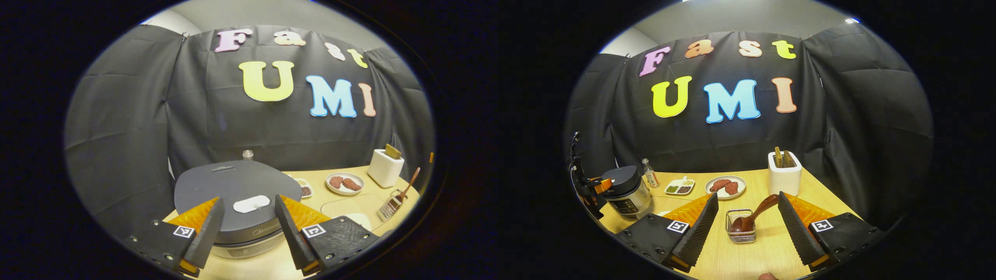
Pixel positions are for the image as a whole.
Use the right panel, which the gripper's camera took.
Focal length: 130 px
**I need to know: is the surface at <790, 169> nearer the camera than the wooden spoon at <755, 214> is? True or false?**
False.

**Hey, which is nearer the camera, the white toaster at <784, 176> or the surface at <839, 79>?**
The white toaster at <784, 176> is nearer the lens.

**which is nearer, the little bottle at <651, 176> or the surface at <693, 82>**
It's the little bottle at <651, 176>.

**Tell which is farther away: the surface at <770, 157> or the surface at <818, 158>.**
The surface at <818, 158> is the farther one.

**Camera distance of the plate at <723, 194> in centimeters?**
The depth is 52.6 centimeters.

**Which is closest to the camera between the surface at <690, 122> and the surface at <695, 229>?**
It's the surface at <695, 229>.

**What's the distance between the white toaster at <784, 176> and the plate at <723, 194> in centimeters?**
Around 29.4 centimeters.

